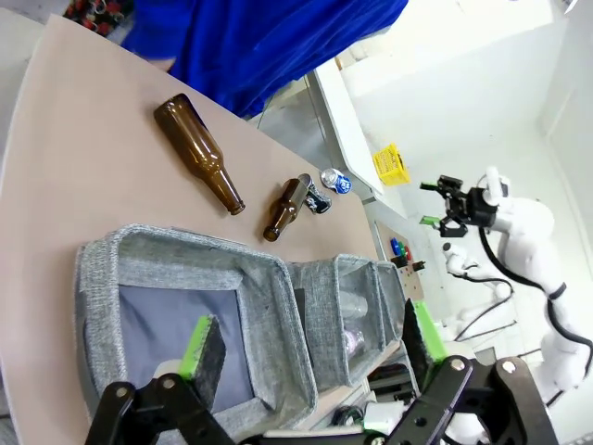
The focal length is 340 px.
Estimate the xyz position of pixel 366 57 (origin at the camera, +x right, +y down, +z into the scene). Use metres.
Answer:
(0.513, -1.254, 2.207)

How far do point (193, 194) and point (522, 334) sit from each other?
3717mm

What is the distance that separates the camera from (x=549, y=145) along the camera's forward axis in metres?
2.936

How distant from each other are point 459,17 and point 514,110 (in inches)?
55.16

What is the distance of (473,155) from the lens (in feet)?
11.433

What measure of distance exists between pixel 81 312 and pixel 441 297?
3.881 meters

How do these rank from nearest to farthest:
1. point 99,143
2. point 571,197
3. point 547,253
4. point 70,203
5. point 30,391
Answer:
point 30,391
point 70,203
point 99,143
point 547,253
point 571,197

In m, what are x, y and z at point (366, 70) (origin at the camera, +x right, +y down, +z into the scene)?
(0.494, -1.110, 2.161)

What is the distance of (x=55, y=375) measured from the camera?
0.213 m

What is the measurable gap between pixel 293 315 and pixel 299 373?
0.082 metres

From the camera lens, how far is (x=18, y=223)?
0.226 meters

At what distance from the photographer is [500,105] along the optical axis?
2.541m

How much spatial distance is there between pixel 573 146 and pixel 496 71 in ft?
4.255

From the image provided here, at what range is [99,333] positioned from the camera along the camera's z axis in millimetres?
209

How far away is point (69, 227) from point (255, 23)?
0.420 metres

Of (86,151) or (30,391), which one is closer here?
(30,391)

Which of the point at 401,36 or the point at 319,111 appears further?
the point at 401,36

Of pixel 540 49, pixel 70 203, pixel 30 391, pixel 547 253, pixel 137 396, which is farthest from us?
pixel 540 49

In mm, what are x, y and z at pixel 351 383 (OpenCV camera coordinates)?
(87, 245, 487)

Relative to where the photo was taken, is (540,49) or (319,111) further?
(540,49)

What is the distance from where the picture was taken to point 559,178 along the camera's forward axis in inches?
114.31

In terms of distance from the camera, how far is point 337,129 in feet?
4.680

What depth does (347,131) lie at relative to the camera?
1614 mm
